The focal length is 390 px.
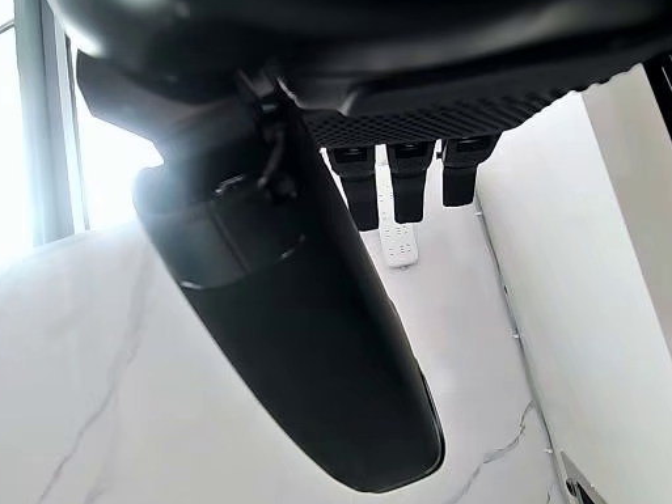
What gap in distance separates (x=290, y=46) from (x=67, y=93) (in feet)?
5.46

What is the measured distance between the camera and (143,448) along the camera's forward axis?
842 millimetres

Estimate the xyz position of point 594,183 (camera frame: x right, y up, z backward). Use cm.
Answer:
(16.9, 4.5, -25.3)

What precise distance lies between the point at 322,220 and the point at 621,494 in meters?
0.46

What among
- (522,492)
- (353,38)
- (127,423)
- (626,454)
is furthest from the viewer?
(127,423)

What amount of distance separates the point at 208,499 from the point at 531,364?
2.242 feet

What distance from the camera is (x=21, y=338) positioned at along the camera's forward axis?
0.98 m

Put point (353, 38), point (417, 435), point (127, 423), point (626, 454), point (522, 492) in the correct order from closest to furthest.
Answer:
1. point (353, 38)
2. point (417, 435)
3. point (626, 454)
4. point (522, 492)
5. point (127, 423)

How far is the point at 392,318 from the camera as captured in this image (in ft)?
0.25

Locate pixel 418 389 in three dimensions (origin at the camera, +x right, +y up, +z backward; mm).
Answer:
(17, -29, -81)

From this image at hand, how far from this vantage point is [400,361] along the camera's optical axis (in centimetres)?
7.6

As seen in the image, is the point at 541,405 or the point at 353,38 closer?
the point at 353,38

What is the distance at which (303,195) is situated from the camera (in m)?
0.06

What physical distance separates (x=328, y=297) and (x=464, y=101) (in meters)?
0.04

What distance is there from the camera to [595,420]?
37.6 centimetres

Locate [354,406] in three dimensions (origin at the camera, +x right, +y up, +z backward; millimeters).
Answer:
(4, -30, -74)

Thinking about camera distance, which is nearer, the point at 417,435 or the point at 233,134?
the point at 233,134

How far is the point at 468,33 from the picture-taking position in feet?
0.17

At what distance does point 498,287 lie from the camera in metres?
0.74

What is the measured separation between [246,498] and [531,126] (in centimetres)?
81.2

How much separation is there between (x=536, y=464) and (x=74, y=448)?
963mm

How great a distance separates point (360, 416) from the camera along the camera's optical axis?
0.07m

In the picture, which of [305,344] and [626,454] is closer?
[305,344]
